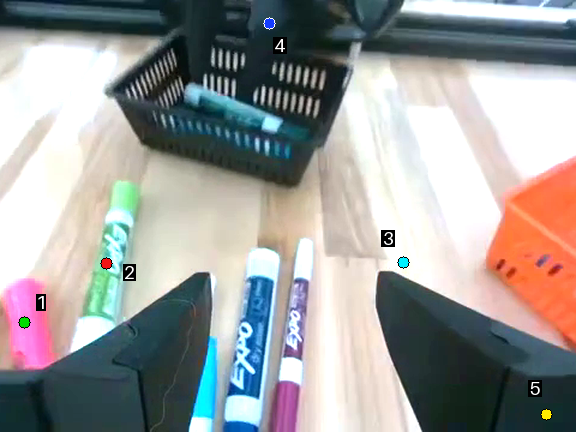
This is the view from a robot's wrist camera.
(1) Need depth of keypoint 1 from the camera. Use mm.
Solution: The camera sees keypoint 1 at a depth of 182 millimetres.
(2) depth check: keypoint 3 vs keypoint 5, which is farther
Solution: For keypoint 3 versus keypoint 5, the deeper object is keypoint 3.
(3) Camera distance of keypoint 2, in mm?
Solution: The camera is separated from keypoint 2 by 208 millimetres.
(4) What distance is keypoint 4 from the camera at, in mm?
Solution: From the look of it, keypoint 4 is 257 millimetres from the camera.
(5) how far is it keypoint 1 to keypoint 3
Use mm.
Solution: Taking depth into account, keypoint 1 and keypoint 3 are 217 millimetres apart.
